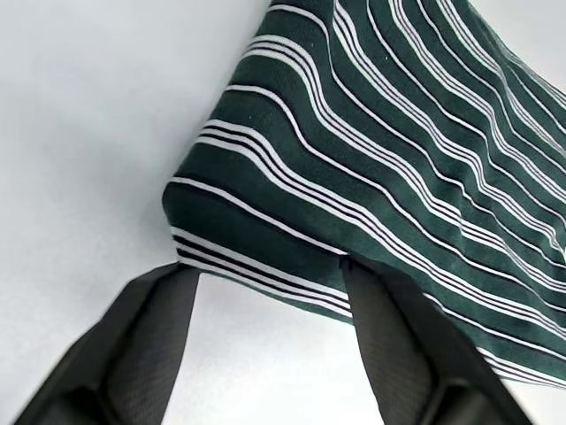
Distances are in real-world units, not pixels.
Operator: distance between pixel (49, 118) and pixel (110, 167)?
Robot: 2.5 cm
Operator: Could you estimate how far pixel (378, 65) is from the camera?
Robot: 14.2 cm
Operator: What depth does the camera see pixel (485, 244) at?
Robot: 17.4 cm
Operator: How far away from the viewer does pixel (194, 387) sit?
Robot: 10.8 cm
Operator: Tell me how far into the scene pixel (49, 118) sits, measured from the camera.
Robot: 9.6 cm
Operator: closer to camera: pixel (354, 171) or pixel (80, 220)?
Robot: Pixel (80, 220)
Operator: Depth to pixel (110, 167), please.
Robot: 10.2 cm
